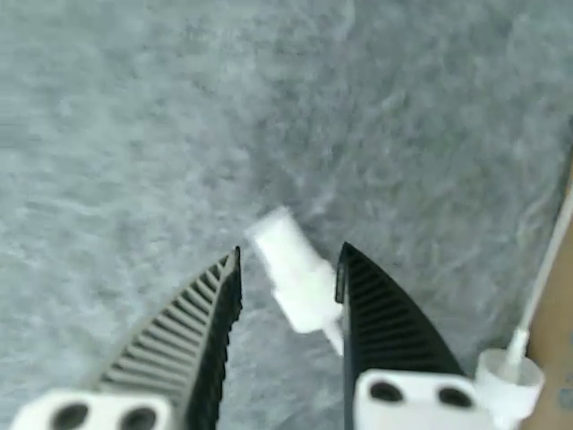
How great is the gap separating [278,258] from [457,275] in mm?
69

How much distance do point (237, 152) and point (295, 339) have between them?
0.071 metres

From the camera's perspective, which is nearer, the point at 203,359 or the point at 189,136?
the point at 203,359

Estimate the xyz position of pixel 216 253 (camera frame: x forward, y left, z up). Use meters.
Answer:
(0.144, 0.022, -0.015)

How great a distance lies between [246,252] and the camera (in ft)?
0.472

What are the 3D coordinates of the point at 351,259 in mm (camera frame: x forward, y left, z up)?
(119, -21, -14)

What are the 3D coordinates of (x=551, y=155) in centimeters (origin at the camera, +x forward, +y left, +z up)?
(14.9, -10.0, 2.1)

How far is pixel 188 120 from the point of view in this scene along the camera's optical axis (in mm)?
135

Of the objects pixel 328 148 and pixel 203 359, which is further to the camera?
pixel 328 148

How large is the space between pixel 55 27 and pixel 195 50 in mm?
45

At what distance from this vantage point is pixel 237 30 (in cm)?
13.3

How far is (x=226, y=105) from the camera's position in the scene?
135mm

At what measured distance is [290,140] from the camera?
139 mm

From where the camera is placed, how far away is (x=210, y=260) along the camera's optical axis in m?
0.144

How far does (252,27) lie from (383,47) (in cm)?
4.4

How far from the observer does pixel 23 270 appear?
0.460 ft

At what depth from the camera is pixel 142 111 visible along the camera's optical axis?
0.436ft

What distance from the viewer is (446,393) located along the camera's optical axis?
0.251 feet

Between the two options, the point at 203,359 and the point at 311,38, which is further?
the point at 311,38

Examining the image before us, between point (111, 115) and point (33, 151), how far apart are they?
0.029m

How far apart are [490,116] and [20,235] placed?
0.167 meters
